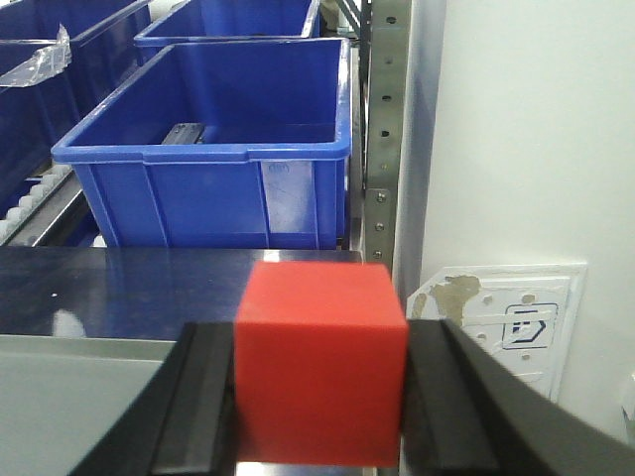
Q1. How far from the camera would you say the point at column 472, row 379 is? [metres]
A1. Somewhere near 0.089 metres.

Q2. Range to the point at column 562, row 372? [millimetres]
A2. 925 millimetres from the camera.

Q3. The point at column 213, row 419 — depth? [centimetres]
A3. About 8.9 centimetres.

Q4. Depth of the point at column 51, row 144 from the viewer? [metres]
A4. About 0.900 metres.

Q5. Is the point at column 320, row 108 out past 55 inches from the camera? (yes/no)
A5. No.

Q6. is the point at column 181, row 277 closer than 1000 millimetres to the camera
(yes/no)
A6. Yes.

